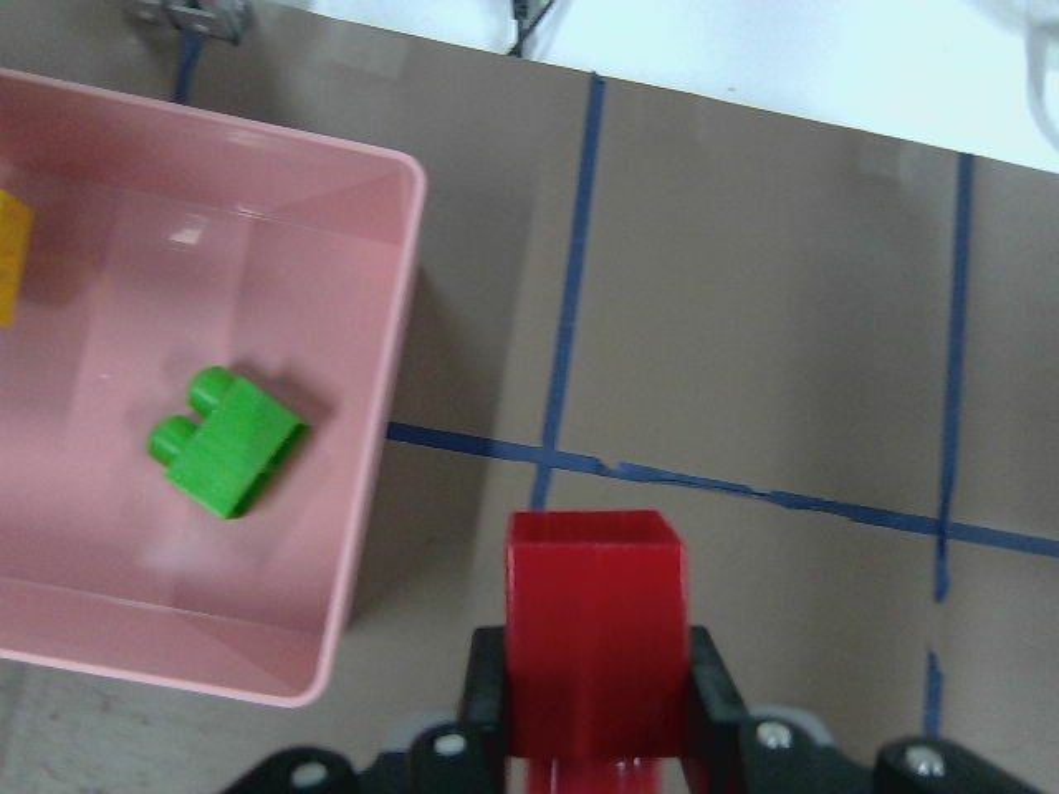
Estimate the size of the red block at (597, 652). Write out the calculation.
Physical size ≈ 4.2 cm
Endpoints: (597, 513), (597, 758)
Apparent size = 758 - 513 = 245 px
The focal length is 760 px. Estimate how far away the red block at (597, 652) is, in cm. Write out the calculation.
Depth = focal length × physical size / apparent size = 760 × 4.2 / 245 = 13.0 cm
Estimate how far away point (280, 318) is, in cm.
43.2
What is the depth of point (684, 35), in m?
0.484
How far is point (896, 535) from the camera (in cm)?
44.5
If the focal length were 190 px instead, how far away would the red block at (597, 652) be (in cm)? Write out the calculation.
Depth = focal length × physical size / apparent size = 190 × 4.2 / 245 = 3.3 cm
